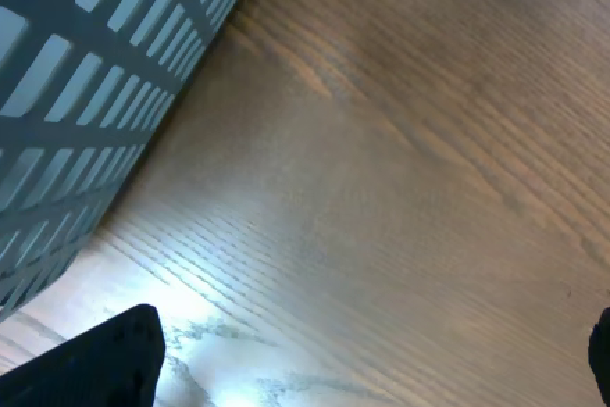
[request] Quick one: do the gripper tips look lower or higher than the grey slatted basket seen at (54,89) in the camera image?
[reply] lower
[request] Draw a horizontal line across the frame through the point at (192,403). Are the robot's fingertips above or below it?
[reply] above
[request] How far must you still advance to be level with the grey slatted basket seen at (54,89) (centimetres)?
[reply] ~7.0 cm
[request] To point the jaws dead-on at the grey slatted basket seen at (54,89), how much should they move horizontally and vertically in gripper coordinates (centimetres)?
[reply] 10.2 cm left, 3.3 cm up
